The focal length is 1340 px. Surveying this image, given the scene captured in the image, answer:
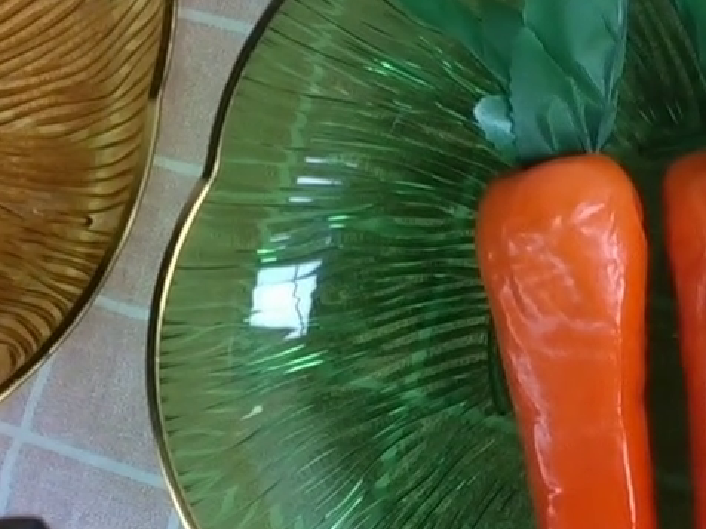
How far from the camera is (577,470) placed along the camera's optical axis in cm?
29.5

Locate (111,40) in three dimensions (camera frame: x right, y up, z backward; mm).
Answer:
(-62, 58, -347)

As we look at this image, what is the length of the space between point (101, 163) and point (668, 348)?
15.0cm

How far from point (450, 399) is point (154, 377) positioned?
74 millimetres

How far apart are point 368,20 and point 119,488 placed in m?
0.139

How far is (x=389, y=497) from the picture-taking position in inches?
13.20

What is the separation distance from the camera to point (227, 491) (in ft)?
1.040

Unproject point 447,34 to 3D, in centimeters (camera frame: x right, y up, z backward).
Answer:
(2.2, 5.4, -31.7)

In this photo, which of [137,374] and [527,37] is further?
[137,374]

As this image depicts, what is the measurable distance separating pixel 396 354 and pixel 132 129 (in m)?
0.087

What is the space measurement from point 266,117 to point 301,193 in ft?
0.072

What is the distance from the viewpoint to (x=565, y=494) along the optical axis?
297 millimetres

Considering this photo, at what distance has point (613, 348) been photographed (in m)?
0.292

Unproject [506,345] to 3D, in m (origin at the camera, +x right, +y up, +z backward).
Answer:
(0.034, -0.018, -0.301)

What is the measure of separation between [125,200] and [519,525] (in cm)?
12.5

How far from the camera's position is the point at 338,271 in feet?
1.107

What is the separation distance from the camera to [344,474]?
33.5cm

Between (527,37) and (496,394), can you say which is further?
(496,394)

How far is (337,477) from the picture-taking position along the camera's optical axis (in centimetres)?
33.5

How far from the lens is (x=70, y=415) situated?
359mm

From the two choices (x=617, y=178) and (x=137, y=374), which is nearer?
(x=617, y=178)
